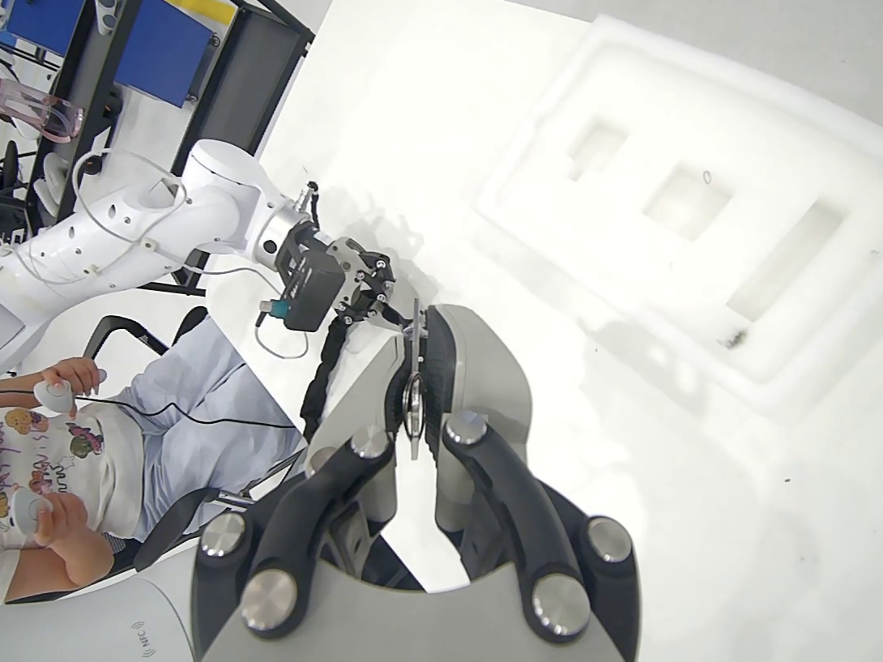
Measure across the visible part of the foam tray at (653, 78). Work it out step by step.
Actual size ≈ 21.3 cm
Edge pixels: (645, 330), (804, 90)
Apparent size = √((804 − 645)² + (330 − 90)²) = 288 px
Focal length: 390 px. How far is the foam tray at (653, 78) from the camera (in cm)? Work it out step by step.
Distance from the camera = focal length × actual size / apparent size = 390 × 21.3 / 288 = 28.8 cm
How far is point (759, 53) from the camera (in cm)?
75.6
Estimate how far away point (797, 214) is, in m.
0.270
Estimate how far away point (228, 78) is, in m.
1.114
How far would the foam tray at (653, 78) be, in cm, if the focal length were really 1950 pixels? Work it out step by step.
Distance from the camera = focal length × actual size / apparent size = 1950 × 21.3 / 288 = 144.2 cm
